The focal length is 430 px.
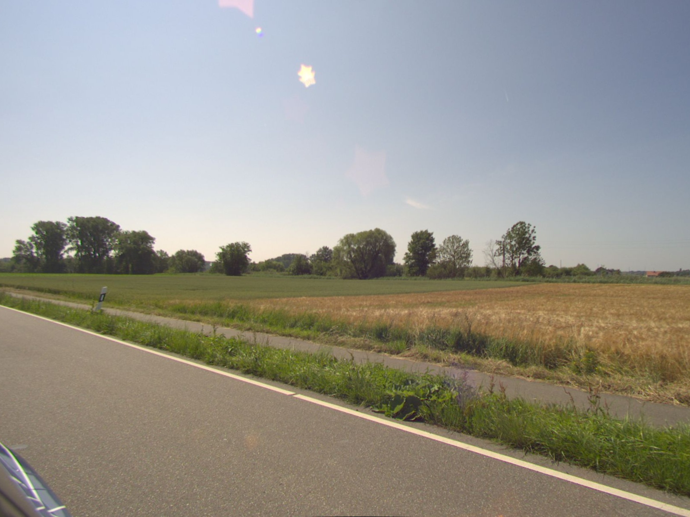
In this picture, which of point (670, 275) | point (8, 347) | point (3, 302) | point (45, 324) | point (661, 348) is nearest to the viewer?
point (661, 348)

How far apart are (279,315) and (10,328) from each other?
7156 mm

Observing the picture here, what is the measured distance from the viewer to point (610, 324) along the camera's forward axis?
1121 centimetres

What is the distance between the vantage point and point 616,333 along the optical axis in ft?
30.4

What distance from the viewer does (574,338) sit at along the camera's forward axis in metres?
8.49

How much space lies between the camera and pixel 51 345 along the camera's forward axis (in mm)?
8990

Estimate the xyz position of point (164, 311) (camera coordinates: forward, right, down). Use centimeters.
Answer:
(1895, -780, 222)

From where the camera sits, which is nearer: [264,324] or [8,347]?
[8,347]

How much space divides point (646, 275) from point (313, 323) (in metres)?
85.9

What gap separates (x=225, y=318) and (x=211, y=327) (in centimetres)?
164

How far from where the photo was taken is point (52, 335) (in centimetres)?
1053

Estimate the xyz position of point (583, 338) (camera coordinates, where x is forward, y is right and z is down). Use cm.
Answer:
(827, 469, 154)

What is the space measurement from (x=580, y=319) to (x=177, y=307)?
50.3 feet

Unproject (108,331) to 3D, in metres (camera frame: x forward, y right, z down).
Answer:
(10.88, -5.81, 1.76)

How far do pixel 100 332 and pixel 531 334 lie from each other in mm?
10378

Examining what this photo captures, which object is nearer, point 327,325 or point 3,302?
point 327,325

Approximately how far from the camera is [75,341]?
31.2 ft

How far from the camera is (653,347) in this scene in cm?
759

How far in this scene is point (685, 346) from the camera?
7.72 metres

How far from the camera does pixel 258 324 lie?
14.5 meters

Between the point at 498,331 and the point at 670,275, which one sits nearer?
the point at 498,331

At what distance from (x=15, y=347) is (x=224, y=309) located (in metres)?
8.32

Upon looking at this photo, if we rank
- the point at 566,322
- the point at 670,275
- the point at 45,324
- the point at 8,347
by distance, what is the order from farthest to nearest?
the point at 670,275 > the point at 45,324 > the point at 566,322 > the point at 8,347
